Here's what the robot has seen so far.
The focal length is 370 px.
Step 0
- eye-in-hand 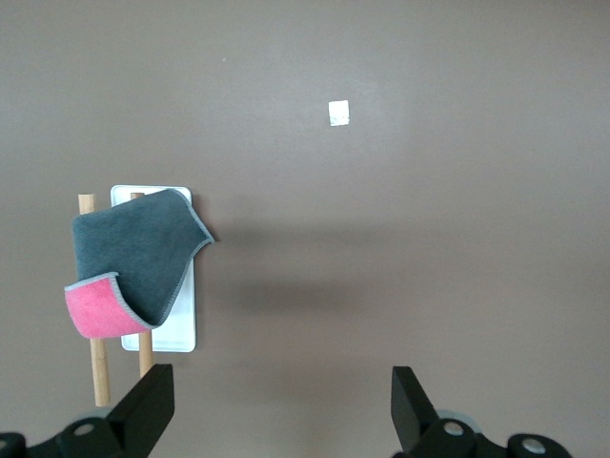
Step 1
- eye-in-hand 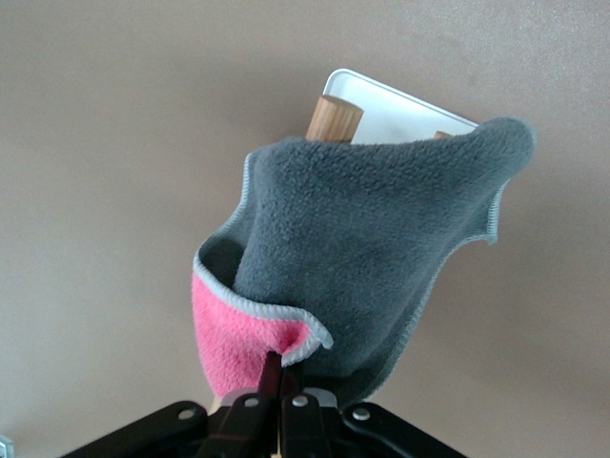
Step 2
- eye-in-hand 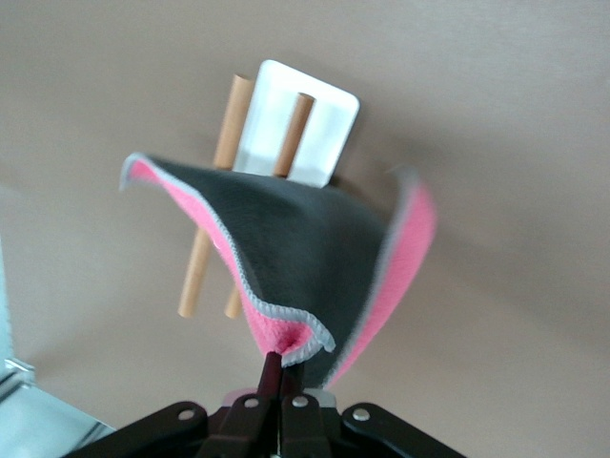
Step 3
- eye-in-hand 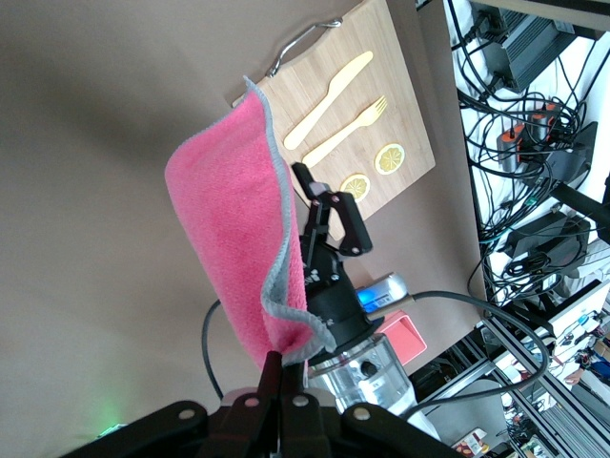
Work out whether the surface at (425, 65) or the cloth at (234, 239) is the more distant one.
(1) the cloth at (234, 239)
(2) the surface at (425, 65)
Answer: (2) the surface at (425, 65)
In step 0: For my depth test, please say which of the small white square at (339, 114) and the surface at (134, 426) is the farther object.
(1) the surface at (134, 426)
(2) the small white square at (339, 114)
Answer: (2) the small white square at (339, 114)
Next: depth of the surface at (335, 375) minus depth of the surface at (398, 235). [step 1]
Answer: 23 mm
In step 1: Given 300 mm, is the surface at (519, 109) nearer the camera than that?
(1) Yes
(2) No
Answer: (1) Yes
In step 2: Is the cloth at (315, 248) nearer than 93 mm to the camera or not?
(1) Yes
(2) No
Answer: (2) No
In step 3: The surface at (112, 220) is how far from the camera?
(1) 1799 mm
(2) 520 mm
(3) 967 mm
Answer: (2) 520 mm
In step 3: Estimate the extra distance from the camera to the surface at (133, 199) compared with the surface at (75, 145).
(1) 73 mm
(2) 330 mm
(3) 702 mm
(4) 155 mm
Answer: (1) 73 mm
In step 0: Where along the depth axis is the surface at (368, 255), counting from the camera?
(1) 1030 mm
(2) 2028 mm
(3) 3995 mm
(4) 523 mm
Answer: (4) 523 mm
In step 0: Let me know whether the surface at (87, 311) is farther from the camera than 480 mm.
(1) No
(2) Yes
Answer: (1) No
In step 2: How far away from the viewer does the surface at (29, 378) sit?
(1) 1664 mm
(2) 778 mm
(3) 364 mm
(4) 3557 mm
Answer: (2) 778 mm
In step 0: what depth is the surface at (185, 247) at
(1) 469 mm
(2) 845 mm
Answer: (1) 469 mm
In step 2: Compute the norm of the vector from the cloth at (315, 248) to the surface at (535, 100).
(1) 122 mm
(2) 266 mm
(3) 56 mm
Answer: (2) 266 mm
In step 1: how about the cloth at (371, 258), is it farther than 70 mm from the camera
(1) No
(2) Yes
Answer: (2) Yes
